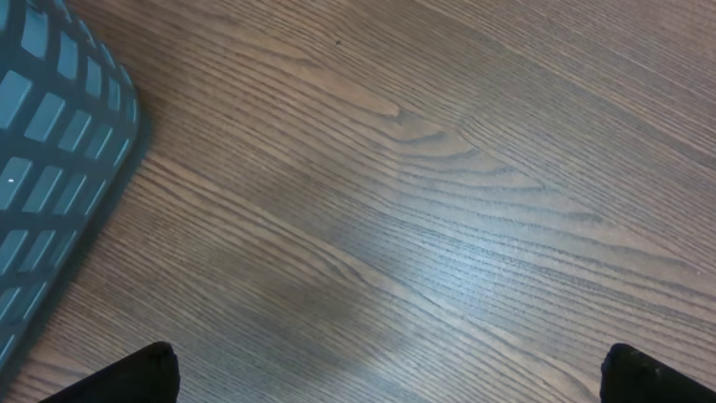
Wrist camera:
end effector tip to the grey plastic basket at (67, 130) distance: 21 centimeters
